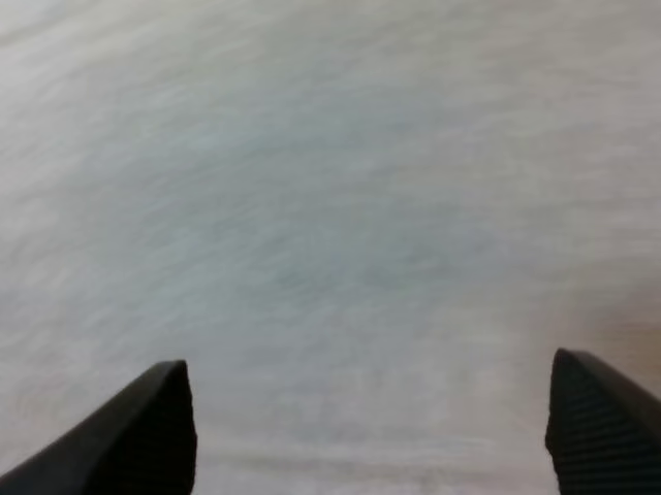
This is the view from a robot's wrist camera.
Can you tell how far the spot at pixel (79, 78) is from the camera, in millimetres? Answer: 563mm
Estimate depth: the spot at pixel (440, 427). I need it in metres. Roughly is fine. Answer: 0.34m
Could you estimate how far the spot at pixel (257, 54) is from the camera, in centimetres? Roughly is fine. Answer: 47cm
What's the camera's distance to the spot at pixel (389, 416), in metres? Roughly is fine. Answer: 0.35m
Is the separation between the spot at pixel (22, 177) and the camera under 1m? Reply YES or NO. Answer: YES
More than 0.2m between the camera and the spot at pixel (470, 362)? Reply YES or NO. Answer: YES
